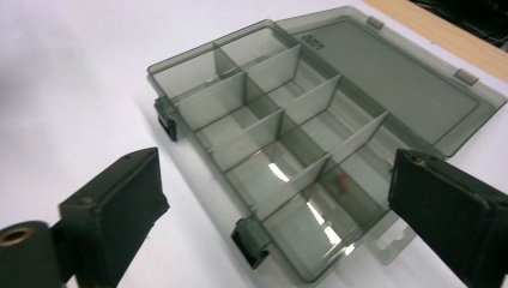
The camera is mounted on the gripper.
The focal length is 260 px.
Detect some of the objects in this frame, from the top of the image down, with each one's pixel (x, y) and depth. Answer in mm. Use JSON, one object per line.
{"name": "clear plastic compartment box", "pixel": [304, 119], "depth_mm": 232}
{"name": "small red object", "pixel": [342, 179], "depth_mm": 172}

